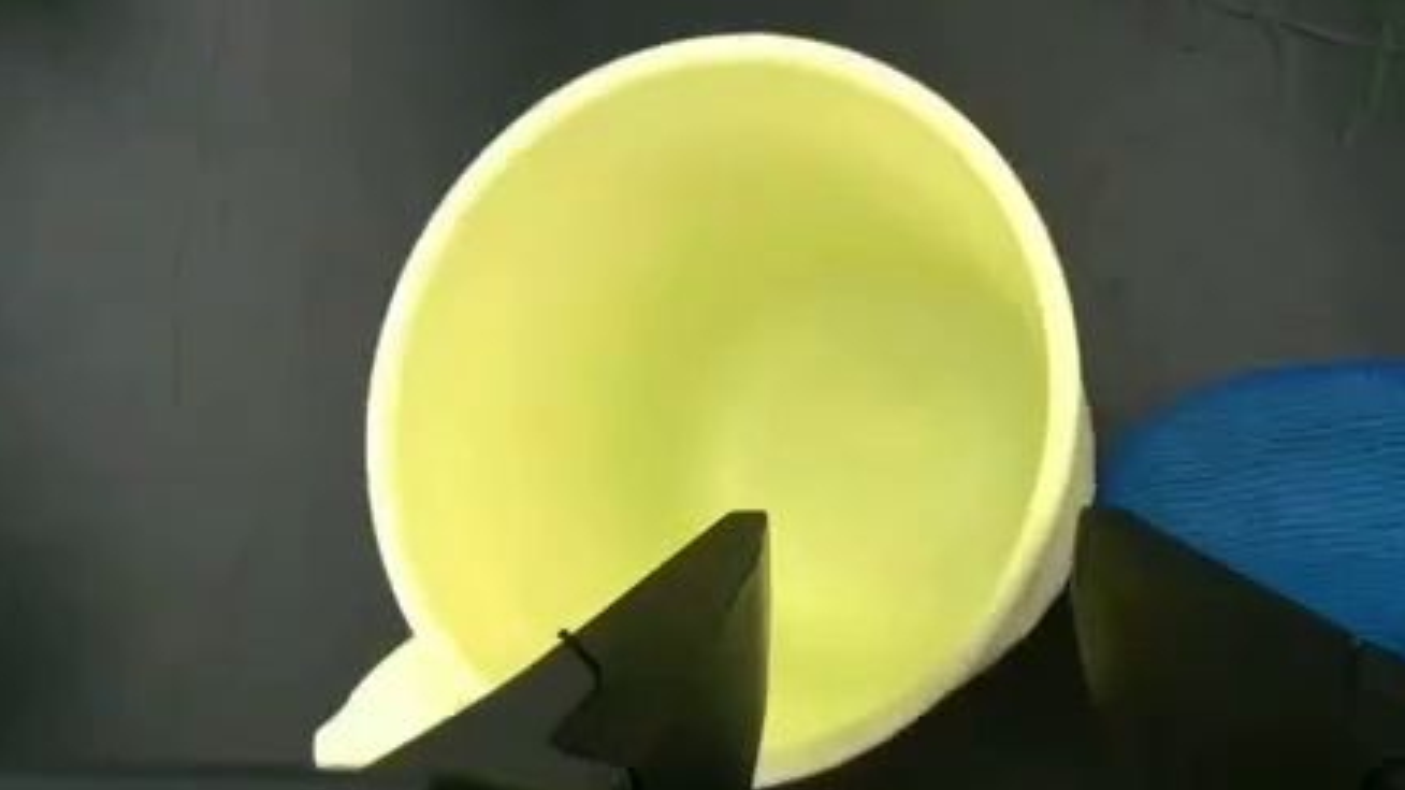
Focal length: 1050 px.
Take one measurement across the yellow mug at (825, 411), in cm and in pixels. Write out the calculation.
Actual span ≈ 8.3 cm
Edges: (371, 392), (1086, 423)
Span in pixels = √((1086 - 371)² + (423 - 392)²) = 716 px
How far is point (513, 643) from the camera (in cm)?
12.6
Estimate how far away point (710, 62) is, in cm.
12.3
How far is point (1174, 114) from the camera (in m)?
0.201
